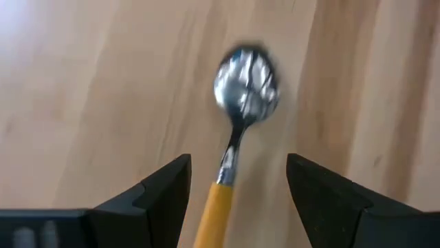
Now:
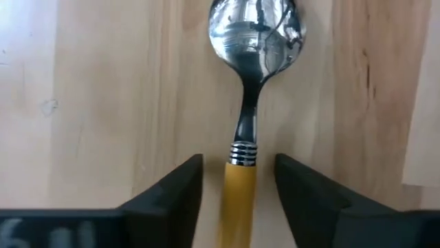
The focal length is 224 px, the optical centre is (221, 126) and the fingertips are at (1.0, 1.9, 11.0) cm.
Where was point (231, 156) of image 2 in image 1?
[216, 177]
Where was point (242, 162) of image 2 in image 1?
[224, 182]
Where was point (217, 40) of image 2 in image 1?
[218, 89]
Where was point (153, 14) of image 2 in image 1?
[173, 66]
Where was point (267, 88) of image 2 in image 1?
[249, 132]
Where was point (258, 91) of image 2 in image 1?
[243, 130]
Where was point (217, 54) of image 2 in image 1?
[216, 98]
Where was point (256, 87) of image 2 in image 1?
[242, 126]
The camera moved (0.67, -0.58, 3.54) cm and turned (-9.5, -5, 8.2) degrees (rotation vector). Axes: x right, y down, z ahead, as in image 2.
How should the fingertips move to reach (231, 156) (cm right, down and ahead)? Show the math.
Match in image 1: (216, 177)
Lens distortion: small
Without the rotation = (216, 177) rotated by (9.5, 5, -8.2) degrees = (240, 138)
Disparity in y = 138 - 156 = -18 px
Pixels from centre = 138 - 126 = 12 px
Depth = (focal length · move down - pixels from centre · move ahead) / disparity = (224 · (-0.58) - 12 · 3.54) / (-18) = (-129.92 - 42.48) / (-18) = -172.4 / (-18) = 9.6 cm
Right of the camera = (x - centre x) · depth / focal length = (231 - 221) · 9.6 / 224 = 0.4 cm
Down from the camera = (y - centre y) · depth / focal length = (156 - 126) · 9.6 / 224 = 1.3 cm
Offset = (right, down, depth) - fingertips = (0.4, 1.3, 9.6) - (1.0, 1.9, 11.0) = (-0.6, -0.6, -1.4) cm
Between the fingers? maybe
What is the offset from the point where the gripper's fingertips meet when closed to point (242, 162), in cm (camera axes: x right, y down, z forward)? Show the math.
Match in image 1: (224, 182)
Lens distortion: small
Without the rotation = (224, 182) rotated by (9.5, 5, -8.2) degrees = (248, 142)
Disparity in y = 142 - 162 = -20 px
Pixels from centre = 142 - 126 = 16 px
Depth = (focal length · move down - pixels from centre · move ahead) / disparity = (224 · (-0.58) - 16 · 3.54) / (-20) = (-129.92 - 56.64) / (-20) = -186.56 / (-20) = 9.3 cm
Right of the camera = (x - centre x) · depth / focal length = (242 - 221) · 9.3 / 224 = 0.9 cm
Down from the camera = (y - centre y) · depth / focal length = (162 - 126) · 9.3 / 224 = 1.5 cm
Offset = (right, down, depth) - fingertips = (0.9, 1.5, 9.3) - (1.0, 1.9, 11.0) = (-0.1, -0.4, -1.7) cm
Between the fingers? yes
